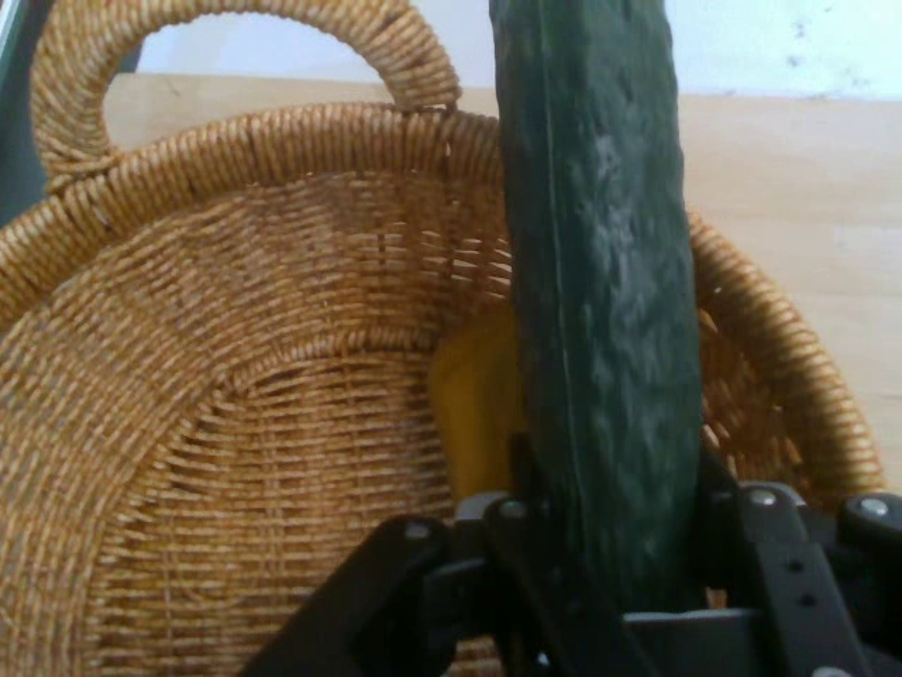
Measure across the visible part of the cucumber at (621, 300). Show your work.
Real span ≈ 3.0 cm
Edges: (519, 310), (694, 294)
Span in the image = √((694 − 519)² + (310 − 294)²) = 176 px
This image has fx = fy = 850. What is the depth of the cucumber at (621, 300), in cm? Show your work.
Depth = focal length × real span / span in the image = 850 × 3.0 / 176 = 14.5 cm
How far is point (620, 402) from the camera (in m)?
0.141
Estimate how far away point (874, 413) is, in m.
0.255
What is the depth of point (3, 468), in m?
0.241
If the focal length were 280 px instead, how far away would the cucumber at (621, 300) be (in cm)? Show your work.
Depth = focal length × real span / span in the image = 280 × 3.0 / 176 = 4.8 cm
